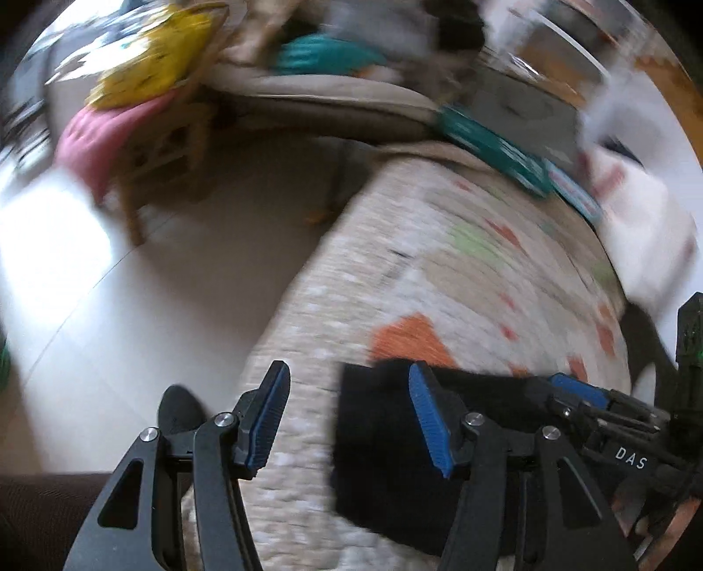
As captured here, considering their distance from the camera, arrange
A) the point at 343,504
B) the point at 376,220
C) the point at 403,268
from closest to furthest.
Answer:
the point at 343,504 → the point at 403,268 → the point at 376,220

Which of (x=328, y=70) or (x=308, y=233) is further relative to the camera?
(x=308, y=233)

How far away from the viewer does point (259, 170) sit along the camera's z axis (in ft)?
2.836

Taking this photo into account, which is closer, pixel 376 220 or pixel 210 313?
pixel 376 220

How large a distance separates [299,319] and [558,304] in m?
0.419

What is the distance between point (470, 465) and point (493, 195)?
0.609 meters

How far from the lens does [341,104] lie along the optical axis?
1.416 feet

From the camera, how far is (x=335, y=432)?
16.1cm

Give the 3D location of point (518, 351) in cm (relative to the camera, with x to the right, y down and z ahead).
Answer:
(19.1, 6.3, 25.9)

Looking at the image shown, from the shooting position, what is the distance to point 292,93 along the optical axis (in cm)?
42.8

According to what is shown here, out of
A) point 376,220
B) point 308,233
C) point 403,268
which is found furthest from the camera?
point 308,233

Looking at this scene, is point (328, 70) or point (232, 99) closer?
point (328, 70)

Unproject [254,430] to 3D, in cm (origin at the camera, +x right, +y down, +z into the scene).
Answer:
(-2.8, 4.0, 7.0)

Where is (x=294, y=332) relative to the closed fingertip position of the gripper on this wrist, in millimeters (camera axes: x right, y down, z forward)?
(-49, -2, 103)

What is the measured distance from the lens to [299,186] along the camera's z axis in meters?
0.866

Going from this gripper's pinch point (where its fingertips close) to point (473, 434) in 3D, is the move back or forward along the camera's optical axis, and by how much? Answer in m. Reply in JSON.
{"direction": "back", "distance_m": 0.065}

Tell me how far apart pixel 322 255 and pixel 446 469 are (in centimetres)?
28.6

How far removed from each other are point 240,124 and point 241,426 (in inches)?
55.43

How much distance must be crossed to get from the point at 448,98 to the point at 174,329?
3.102ft

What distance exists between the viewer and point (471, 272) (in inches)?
11.82

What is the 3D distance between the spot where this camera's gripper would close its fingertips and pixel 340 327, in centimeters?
10.0

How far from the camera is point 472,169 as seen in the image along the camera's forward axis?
511 mm

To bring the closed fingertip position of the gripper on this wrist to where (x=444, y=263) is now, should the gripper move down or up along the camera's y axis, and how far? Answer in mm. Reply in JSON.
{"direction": "up", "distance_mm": 71}

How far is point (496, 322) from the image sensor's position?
0.267 metres

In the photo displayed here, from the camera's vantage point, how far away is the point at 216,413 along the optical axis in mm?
412

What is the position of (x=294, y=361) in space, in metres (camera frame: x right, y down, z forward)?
(-0.045, 0.054, 0.212)

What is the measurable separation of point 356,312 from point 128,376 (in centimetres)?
48.9
